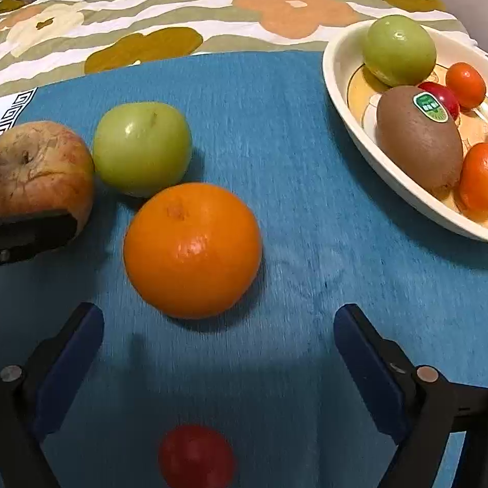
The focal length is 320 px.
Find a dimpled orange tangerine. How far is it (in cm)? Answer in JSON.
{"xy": [191, 249], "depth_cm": 11.2}
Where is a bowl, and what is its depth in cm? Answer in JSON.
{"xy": [348, 80], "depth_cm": 18.7}
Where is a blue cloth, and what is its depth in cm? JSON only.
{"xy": [260, 374], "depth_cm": 12.9}
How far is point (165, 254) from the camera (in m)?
0.113
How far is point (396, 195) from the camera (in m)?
0.158
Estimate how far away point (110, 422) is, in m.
0.125
